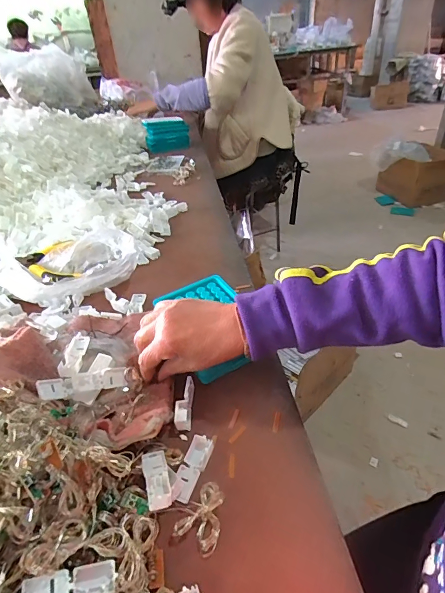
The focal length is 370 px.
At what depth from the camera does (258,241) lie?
2194mm

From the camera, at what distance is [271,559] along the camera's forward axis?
266 millimetres

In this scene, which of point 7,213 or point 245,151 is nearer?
point 7,213

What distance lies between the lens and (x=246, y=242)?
160.5 centimetres

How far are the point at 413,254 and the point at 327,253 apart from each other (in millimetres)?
1946

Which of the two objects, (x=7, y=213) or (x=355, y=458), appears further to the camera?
(x=355, y=458)

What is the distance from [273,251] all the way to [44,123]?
1312 millimetres

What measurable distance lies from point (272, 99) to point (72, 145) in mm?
901

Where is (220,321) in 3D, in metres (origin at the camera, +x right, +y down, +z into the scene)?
(-0.002, 0.024, 0.350)

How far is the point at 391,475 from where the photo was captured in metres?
1.034

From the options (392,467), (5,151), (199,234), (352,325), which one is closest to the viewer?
(352,325)

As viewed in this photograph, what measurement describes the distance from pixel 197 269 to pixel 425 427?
975 millimetres

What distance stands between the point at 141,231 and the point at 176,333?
1.259ft

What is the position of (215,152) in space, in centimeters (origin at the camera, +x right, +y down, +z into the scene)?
(-2.9, -62.6, 160.9)

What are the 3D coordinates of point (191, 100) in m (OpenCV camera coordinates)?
(-0.112, -0.710, 1.339)

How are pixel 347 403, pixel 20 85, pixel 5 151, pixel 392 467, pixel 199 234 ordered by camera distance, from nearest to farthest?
pixel 199 234, pixel 5 151, pixel 392 467, pixel 347 403, pixel 20 85

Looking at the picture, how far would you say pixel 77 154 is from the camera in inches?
41.13

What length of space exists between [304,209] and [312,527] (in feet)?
6.802

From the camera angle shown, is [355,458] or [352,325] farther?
[355,458]

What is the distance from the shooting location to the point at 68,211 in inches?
27.94

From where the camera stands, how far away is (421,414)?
1176mm

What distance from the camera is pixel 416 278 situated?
315 millimetres

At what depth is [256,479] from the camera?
0.316 metres
